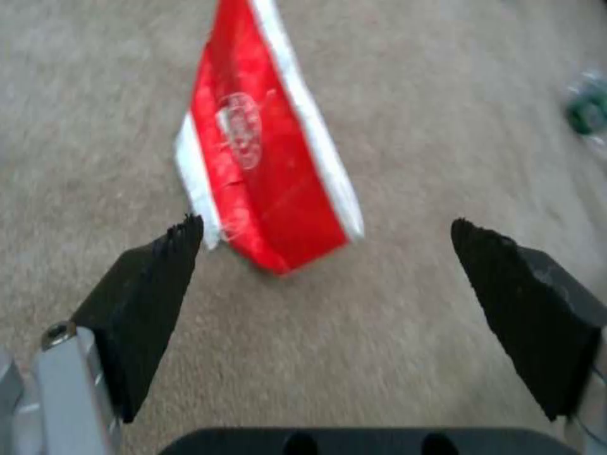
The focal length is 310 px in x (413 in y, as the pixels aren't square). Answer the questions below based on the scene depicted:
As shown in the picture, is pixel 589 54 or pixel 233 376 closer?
pixel 233 376

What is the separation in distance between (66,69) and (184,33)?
9.6cm

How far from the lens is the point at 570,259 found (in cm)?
46.6

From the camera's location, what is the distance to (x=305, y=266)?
266 millimetres

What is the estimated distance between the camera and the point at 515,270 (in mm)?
92

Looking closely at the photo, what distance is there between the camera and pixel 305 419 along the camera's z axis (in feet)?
0.75

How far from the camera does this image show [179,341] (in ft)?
0.68

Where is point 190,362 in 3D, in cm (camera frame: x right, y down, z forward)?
(-7.7, 6.8, 20.7)

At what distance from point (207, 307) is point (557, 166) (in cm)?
61.8

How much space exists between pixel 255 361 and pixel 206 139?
132 mm

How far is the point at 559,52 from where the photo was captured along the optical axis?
0.71 m

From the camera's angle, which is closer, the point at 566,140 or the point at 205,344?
the point at 205,344

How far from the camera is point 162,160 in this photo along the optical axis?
23.8cm

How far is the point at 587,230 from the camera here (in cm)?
51.9

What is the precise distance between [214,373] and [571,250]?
0.55 metres

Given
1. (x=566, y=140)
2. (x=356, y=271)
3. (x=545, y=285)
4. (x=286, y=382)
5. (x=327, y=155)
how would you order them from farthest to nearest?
1. (x=566, y=140)
2. (x=356, y=271)
3. (x=286, y=382)
4. (x=327, y=155)
5. (x=545, y=285)

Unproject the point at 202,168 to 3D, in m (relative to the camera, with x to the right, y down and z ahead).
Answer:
(-0.079, -0.035, 0.237)

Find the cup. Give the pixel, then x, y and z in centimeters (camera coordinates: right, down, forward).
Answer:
(265, 145), at (-2.6, -4.3, 21.0)
